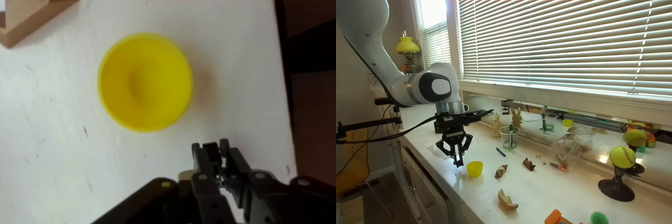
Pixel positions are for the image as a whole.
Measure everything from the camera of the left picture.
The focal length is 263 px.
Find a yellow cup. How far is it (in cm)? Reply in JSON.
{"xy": [146, 82], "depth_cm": 18.7}
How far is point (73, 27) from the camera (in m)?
0.19
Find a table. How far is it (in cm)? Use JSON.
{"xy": [47, 143], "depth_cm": 20.3}
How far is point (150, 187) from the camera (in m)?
0.12
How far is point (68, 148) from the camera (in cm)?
20.3
